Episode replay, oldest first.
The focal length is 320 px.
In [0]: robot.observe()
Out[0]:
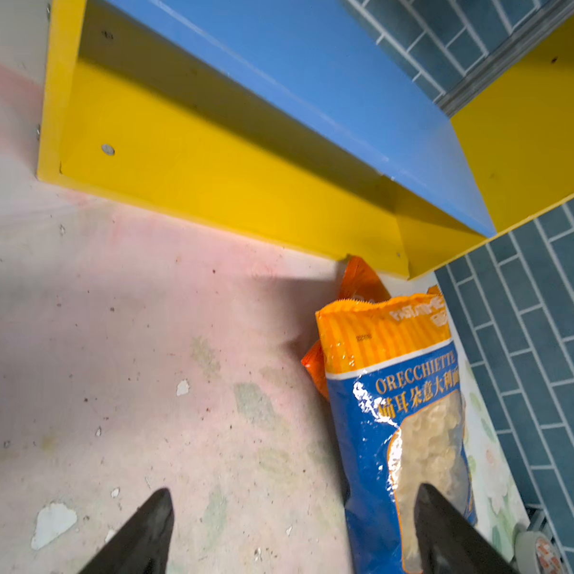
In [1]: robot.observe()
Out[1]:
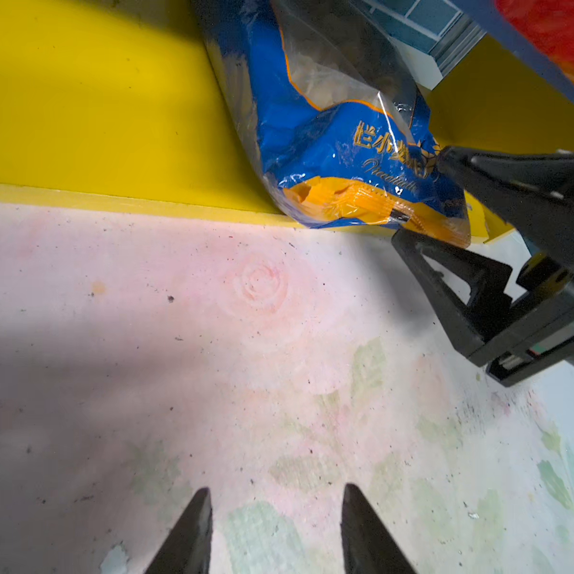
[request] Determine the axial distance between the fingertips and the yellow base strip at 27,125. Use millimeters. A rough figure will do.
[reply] about 107 millimetres
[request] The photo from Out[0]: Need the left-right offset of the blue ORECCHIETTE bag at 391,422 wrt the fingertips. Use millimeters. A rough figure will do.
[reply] 86 millimetres to the right
